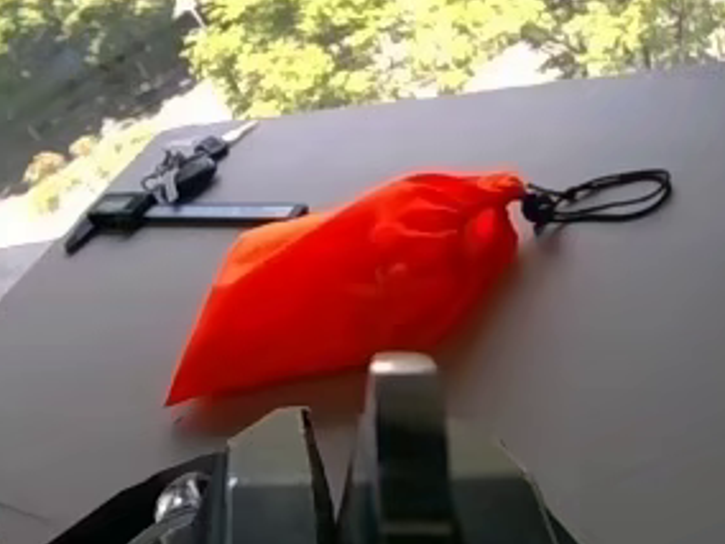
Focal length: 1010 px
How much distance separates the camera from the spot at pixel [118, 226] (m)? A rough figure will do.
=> The spot at pixel [118, 226] sits about 0.81 m away.
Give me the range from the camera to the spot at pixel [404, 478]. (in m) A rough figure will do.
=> It's about 0.07 m away.
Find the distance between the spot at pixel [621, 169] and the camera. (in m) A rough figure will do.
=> Approximately 0.57 m.
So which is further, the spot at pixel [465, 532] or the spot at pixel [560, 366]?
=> the spot at pixel [560, 366]
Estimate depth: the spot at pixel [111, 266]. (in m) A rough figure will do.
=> The camera is 0.76 m from the spot at pixel [111, 266].
